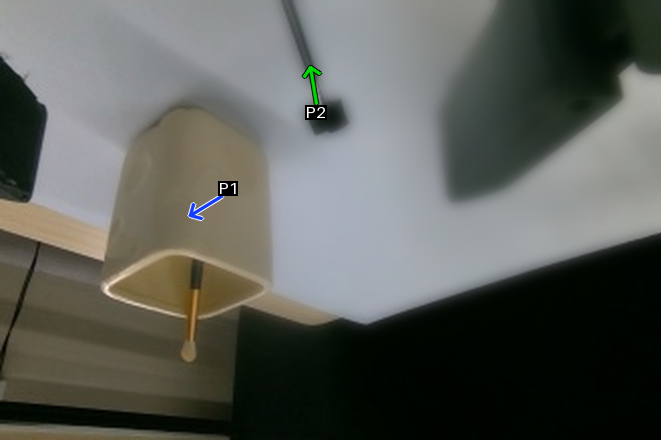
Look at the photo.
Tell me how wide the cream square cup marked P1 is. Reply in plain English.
Best guess: 9.8 centimetres.
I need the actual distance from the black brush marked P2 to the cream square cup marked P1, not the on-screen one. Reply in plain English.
I'd say 11.3 centimetres.
